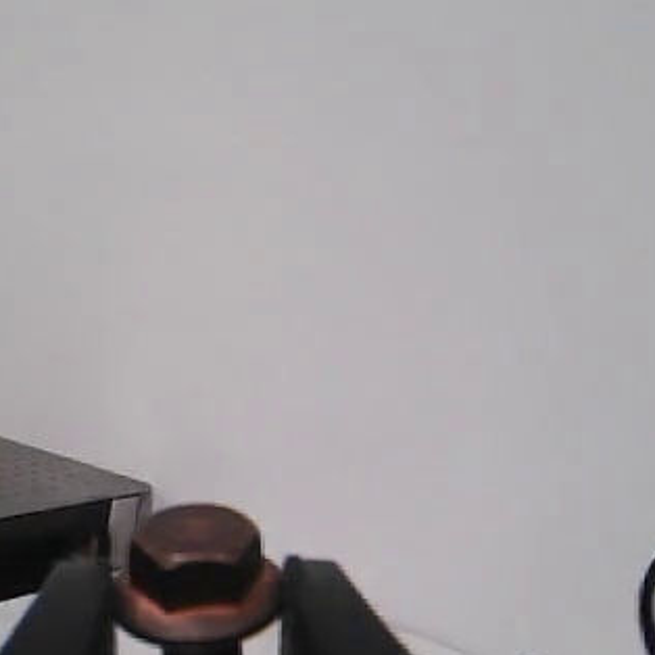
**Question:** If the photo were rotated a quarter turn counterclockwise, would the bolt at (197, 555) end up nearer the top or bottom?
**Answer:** Bottom.

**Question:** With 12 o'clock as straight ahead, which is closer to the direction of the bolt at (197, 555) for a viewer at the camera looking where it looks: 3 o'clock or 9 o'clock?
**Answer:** 9 o'clock.

